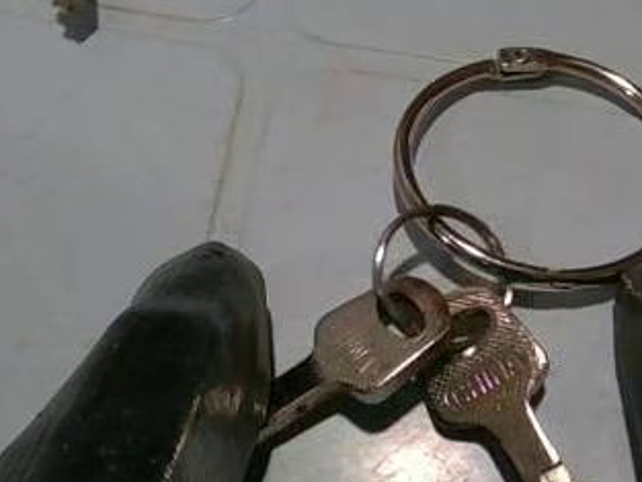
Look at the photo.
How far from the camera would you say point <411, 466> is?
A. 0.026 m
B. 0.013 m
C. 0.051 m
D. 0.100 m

D

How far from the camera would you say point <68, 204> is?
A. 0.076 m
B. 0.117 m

B

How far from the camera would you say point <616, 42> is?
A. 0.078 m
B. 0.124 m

B

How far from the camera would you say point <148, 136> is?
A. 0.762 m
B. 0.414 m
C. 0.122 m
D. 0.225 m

C

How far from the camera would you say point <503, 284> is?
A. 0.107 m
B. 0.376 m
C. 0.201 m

A

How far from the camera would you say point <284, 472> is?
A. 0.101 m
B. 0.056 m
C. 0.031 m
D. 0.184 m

A

